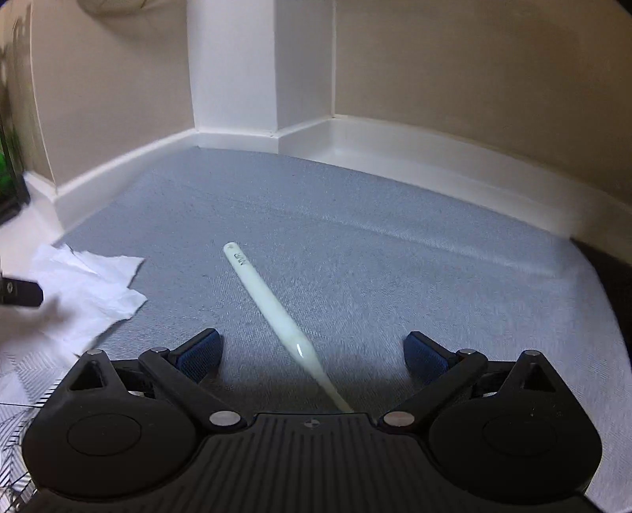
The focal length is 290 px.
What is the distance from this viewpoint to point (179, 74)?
313 millimetres

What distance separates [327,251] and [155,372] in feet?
0.490

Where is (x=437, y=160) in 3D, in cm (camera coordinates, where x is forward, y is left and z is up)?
(36.5, -17.2, 14.6)

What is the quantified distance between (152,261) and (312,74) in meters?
0.312

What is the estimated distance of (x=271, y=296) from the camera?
17.0 centimetres

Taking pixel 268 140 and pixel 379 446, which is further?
pixel 268 140

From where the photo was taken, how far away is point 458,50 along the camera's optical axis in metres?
0.276

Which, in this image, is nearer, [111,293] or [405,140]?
[111,293]

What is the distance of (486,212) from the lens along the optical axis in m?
0.253

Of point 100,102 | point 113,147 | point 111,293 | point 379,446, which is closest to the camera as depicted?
point 379,446

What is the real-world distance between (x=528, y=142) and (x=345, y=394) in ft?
1.283

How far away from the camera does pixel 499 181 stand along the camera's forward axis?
0.331m

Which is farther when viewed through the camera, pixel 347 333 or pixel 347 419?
pixel 347 333

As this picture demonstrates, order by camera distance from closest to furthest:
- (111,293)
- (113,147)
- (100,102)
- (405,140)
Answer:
(111,293), (100,102), (113,147), (405,140)

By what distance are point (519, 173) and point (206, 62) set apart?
443mm

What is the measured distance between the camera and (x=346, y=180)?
11.15 inches

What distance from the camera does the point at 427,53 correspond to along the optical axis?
11.78 inches

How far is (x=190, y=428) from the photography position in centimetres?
5.1

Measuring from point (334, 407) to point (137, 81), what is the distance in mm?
397

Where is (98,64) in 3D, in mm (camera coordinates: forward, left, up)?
(207, 246, 229)

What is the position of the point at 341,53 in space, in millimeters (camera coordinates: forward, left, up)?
(353, -41, 313)

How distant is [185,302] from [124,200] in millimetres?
194

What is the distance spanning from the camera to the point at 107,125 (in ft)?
0.845
